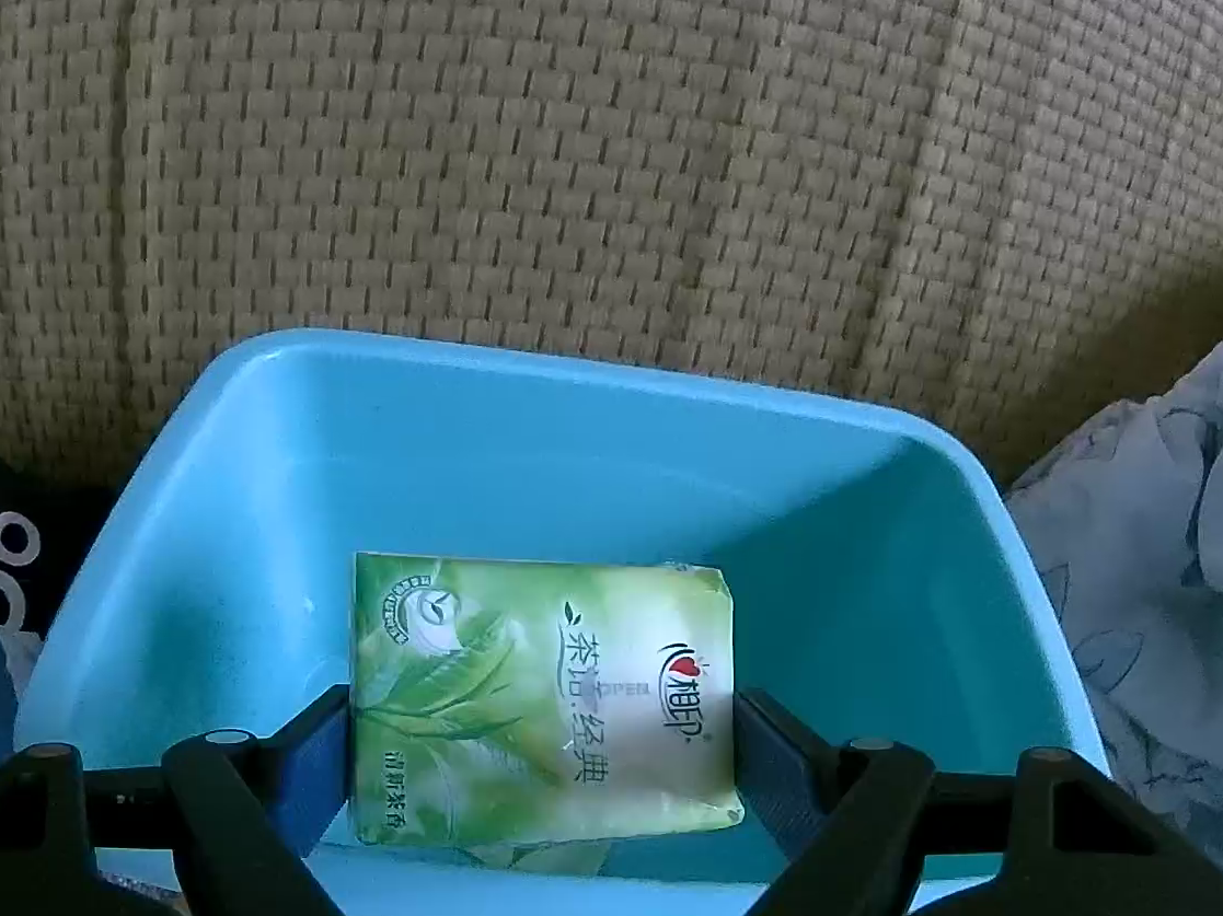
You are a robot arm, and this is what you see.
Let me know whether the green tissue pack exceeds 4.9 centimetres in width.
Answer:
yes
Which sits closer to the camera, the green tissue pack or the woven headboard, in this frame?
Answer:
the green tissue pack
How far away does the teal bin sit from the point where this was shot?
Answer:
~28.2 centimetres
